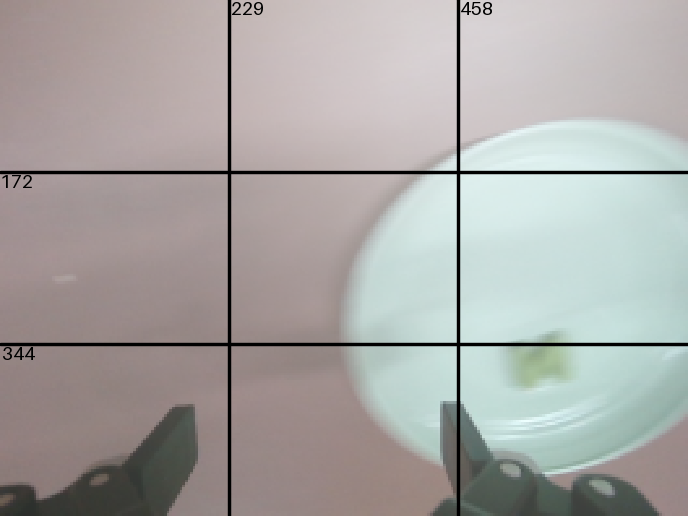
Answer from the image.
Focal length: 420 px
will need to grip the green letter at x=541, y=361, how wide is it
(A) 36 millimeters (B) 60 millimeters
A
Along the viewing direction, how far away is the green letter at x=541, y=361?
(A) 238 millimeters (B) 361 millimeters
A
